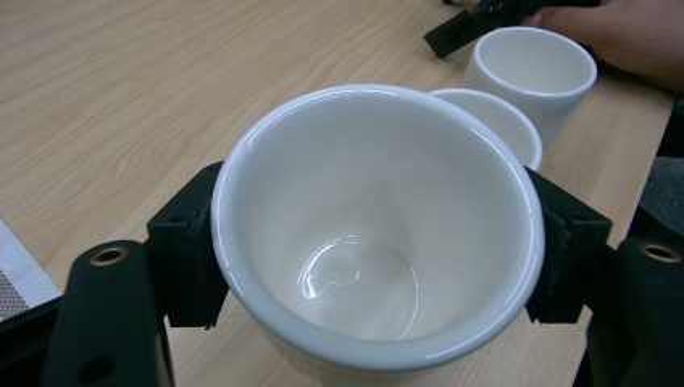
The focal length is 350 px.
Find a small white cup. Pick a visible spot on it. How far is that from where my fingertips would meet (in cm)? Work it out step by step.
Where the fingertips would meet: at (357, 178), depth ≈ 10.8 cm
Small white cup: at (491, 108), depth ≈ 16.8 cm
Ahead = object depth - fingertip depth = 16.8 - 10.8 = 6.0 cm
Right of the fingertips ≈ 6.7 cm
Down from the fingertips ≈ -3.6 cm
Total distance = √(ahead² + right² + down²) = √(6.0² + 6.7² + (-3.6)²) = 9.7 cm
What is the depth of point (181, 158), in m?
0.24
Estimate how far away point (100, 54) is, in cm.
31.1
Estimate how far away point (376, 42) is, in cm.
31.3
